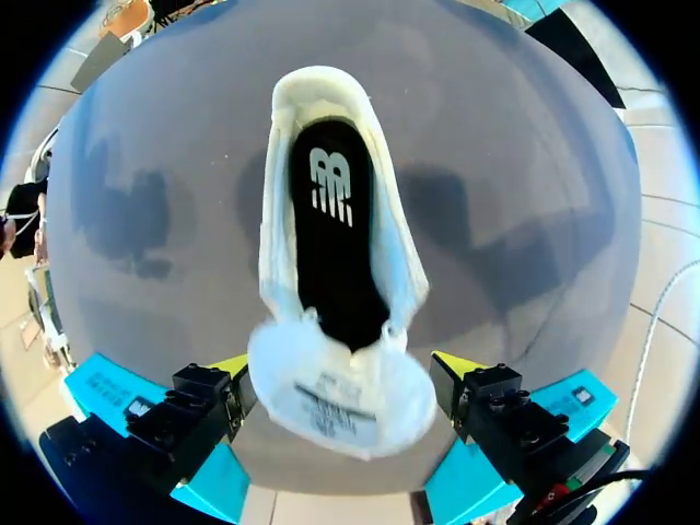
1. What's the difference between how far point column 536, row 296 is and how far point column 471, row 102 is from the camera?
51 mm
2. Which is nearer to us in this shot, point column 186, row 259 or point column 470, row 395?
Point column 470, row 395
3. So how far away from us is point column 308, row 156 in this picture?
151 mm
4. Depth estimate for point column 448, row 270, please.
218 mm
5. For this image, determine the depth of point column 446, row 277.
220 mm
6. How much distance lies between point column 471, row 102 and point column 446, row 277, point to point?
198 mm
